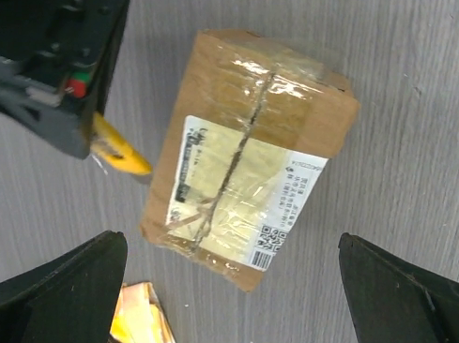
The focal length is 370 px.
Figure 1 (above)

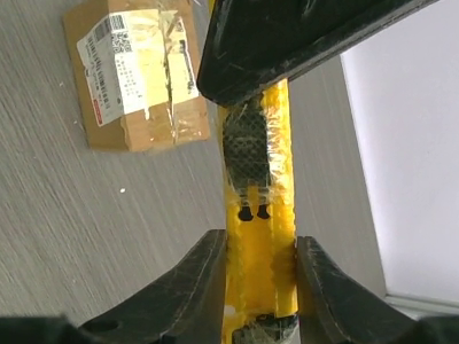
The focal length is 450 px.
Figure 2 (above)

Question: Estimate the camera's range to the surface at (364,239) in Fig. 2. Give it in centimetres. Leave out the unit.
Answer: 87.8

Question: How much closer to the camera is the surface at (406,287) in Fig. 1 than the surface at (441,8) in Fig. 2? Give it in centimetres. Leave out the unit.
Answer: 60.1

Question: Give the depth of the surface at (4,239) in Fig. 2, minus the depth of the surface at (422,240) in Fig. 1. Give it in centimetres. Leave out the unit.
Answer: 12.4

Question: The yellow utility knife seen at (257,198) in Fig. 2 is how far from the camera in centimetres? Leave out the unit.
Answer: 13.6

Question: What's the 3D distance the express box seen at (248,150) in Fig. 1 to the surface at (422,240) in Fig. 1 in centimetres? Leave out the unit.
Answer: 15.6

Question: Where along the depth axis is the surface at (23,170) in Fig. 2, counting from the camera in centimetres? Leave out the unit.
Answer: 38.5

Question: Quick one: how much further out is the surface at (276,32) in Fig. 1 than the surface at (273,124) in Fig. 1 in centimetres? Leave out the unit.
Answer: 7.8

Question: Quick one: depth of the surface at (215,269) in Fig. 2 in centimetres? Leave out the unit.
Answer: 10.8

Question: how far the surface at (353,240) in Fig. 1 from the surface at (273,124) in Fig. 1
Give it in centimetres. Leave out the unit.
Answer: 6.7

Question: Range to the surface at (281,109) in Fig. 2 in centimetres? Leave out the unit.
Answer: 13.3

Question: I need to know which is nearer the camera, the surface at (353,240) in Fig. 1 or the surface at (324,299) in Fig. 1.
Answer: surface at (353,240) in Fig. 1

